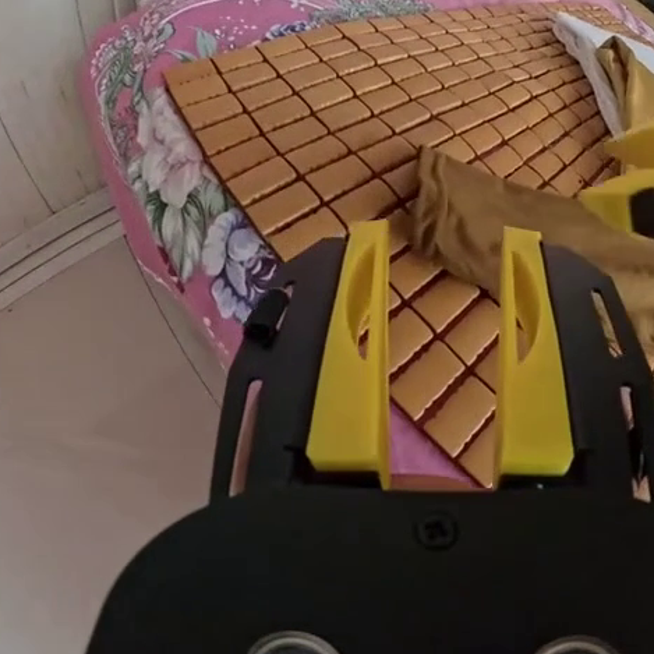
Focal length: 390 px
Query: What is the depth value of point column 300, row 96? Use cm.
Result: 23.5 centimeters
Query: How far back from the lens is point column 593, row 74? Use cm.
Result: 27.9 centimeters
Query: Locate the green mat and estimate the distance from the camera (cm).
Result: This photo doesn't show any green mat.
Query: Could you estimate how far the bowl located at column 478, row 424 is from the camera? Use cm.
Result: The camera can't see the bowl from here.
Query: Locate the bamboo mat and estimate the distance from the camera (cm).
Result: column 336, row 126, 22.9 centimeters
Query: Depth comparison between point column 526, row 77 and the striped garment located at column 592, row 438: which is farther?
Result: I can't tell, because I don't see any striped garment.
